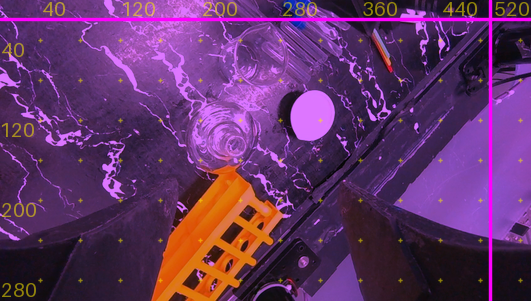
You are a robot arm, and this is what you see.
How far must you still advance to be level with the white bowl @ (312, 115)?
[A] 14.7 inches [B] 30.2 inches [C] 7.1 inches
C
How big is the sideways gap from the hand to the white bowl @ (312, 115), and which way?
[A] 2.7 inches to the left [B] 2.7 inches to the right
B
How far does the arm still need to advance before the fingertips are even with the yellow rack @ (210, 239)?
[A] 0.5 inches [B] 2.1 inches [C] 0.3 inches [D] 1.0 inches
D
